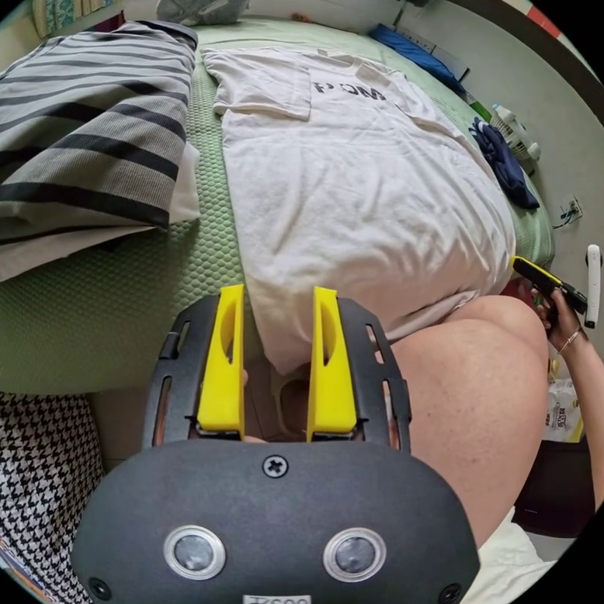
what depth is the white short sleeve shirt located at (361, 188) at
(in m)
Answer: The white short sleeve shirt located at (361, 188) sits about 0.266 m away.
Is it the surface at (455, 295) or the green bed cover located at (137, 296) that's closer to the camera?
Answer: The green bed cover located at (137, 296) is in front.
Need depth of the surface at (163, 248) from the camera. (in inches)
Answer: Approximately 8.1 in.
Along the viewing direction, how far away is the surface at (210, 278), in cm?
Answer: 21.5 cm.
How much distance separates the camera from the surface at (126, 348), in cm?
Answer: It's 19.5 cm away.
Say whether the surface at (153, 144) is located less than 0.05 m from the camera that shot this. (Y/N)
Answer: N.
